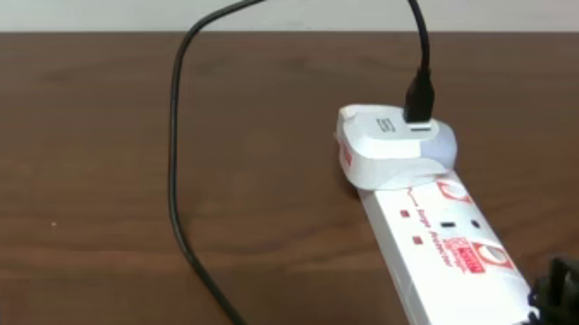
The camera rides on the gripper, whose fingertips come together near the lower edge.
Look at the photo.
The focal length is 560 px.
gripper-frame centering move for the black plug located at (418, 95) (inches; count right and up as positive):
4.2, -2.3
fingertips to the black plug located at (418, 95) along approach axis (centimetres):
24.8
